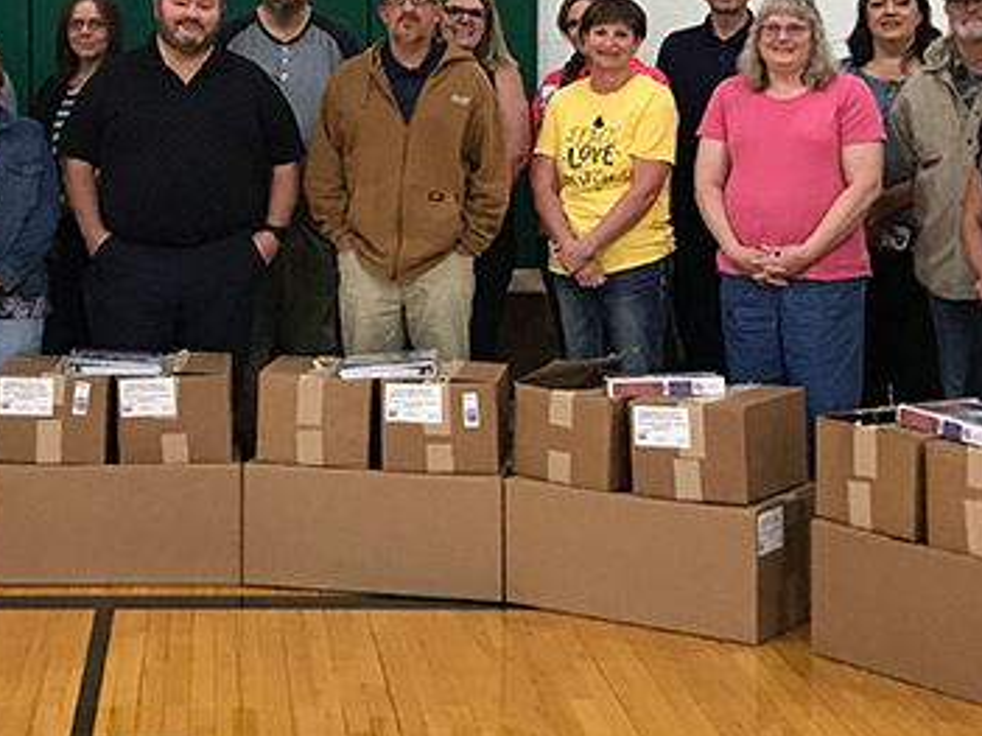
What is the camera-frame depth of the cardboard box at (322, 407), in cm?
512.1
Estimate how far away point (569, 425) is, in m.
4.87
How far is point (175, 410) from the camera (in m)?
5.16
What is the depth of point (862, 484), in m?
4.41
